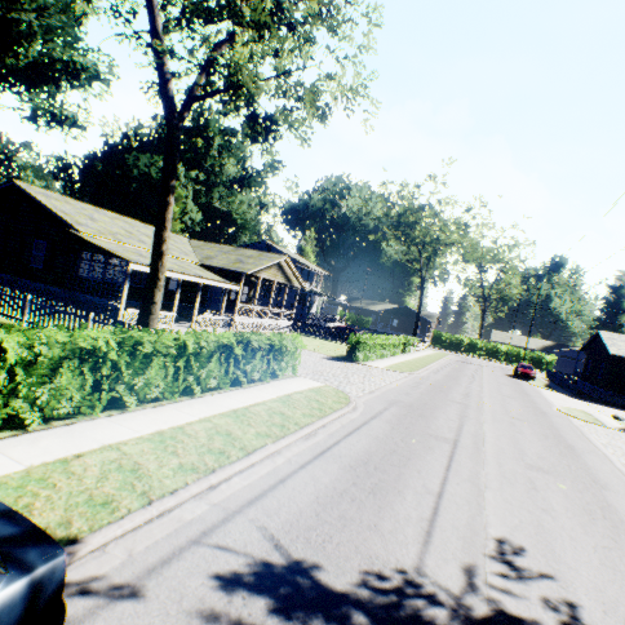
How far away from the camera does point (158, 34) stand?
1432cm

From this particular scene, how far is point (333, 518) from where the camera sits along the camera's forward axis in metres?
6.66

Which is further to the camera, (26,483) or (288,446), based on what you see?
(288,446)

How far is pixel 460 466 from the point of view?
10.5 metres

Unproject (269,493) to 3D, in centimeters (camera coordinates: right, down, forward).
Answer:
(-74, 313, 707)

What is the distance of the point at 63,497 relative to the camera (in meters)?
5.57

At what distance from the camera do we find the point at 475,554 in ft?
21.0

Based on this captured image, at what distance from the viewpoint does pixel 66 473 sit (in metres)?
6.21

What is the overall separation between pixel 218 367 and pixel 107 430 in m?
4.55

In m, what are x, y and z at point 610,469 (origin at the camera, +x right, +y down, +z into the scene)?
(9.88, 5.22, 13.36)

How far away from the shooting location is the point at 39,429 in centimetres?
752

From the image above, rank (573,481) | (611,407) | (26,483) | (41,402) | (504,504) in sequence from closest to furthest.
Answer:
(26,483)
(41,402)
(504,504)
(573,481)
(611,407)

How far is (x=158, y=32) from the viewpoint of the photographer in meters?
14.3

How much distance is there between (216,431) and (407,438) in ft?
19.4

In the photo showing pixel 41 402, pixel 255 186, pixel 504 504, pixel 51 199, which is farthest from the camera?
pixel 255 186

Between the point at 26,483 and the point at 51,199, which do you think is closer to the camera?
the point at 26,483

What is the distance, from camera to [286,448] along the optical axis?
936 centimetres

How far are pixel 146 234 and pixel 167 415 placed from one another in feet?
81.0

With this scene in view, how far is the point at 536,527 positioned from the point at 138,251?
82.8 feet

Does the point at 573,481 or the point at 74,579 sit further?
the point at 573,481

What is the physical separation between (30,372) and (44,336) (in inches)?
26.4

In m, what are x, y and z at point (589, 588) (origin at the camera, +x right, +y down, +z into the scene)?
(4.22, 4.20, 6.09)

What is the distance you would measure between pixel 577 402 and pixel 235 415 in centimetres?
3176
